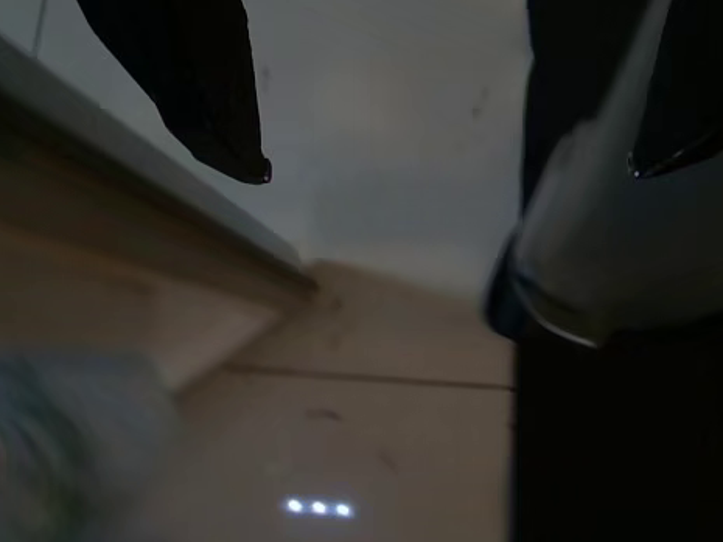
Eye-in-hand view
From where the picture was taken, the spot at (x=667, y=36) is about 4 in away.
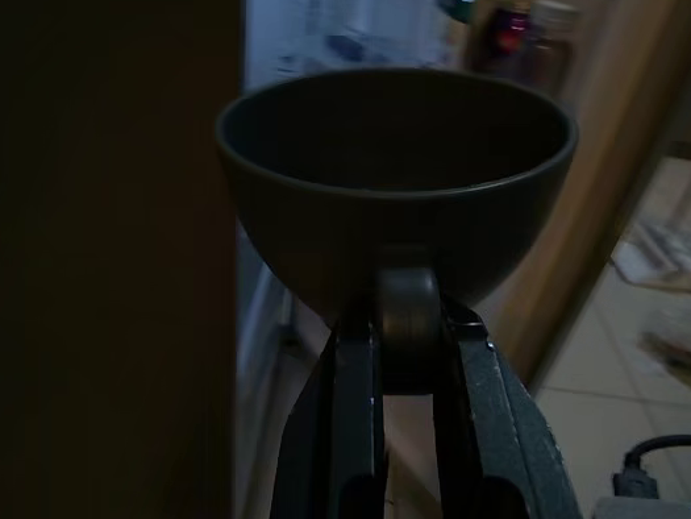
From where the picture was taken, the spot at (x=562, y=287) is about 22 in away.
